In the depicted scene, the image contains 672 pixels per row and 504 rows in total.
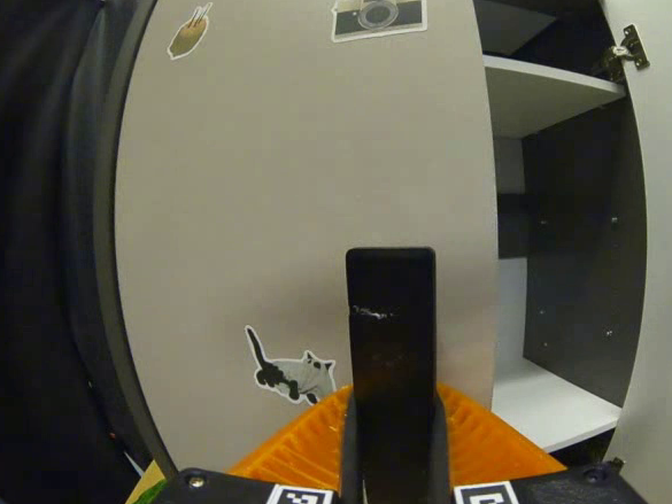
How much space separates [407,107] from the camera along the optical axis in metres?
0.15

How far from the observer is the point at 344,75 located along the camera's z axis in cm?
16.5

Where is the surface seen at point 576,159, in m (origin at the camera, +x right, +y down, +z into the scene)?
(0.313, -0.137, 0.393)

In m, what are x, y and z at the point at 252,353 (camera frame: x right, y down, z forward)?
(-0.047, 0.063, 0.193)

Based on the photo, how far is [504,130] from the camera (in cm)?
48.4

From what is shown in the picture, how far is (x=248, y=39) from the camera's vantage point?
0.19 metres

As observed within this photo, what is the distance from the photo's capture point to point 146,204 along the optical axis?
0.21 metres

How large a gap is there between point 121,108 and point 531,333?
648 mm

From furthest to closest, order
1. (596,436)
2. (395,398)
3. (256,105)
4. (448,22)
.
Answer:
(596,436) → (256,105) → (448,22) → (395,398)

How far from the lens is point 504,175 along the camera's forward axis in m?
0.54

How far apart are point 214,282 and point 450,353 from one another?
5.17 inches

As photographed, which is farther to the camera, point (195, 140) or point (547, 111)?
point (547, 111)

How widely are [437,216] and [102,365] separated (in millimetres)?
814

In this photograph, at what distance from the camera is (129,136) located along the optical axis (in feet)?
0.71

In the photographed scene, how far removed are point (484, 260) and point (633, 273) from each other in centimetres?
30.6

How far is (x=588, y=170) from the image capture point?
0.37 metres

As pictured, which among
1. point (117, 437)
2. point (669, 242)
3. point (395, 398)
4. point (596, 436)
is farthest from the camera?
point (117, 437)

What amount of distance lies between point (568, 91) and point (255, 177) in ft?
1.15

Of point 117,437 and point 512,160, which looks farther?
point 117,437

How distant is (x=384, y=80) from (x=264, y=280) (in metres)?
0.13

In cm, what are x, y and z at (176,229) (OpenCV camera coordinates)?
(-9.7, -1.4, 20.7)

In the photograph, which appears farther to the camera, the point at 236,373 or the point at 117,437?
the point at 117,437

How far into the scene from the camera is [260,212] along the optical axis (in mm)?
185
